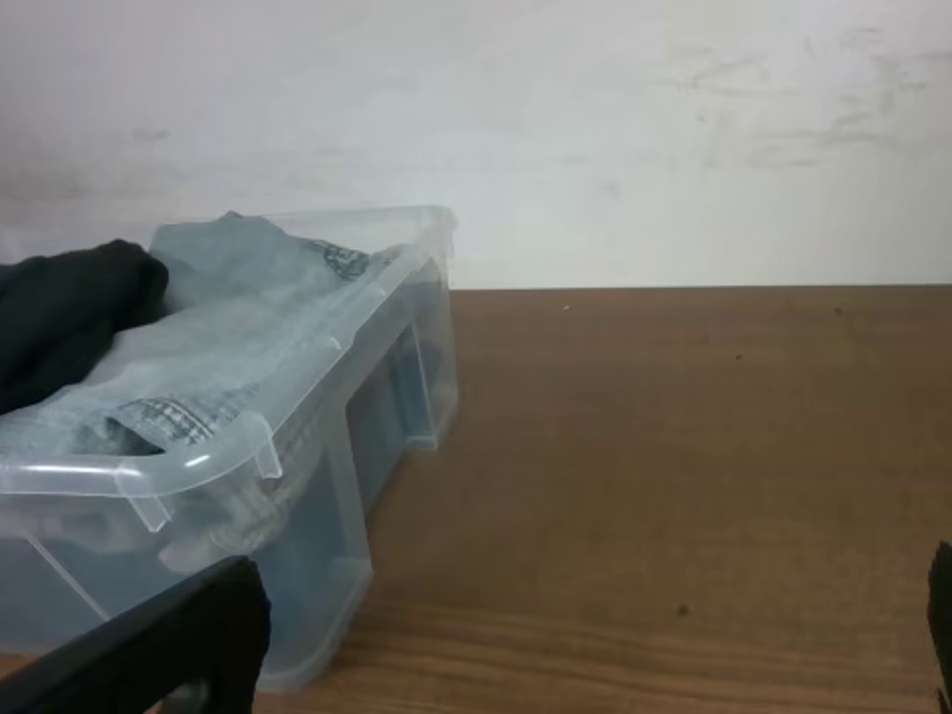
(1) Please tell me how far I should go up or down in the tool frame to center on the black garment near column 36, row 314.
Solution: 37 mm down
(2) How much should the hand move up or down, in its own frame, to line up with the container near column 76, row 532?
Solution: 75 mm down
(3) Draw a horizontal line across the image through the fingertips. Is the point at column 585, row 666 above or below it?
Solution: below
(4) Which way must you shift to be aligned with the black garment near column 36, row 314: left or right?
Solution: left
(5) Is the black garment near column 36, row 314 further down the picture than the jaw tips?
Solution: no
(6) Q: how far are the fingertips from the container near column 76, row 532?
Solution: 212 mm
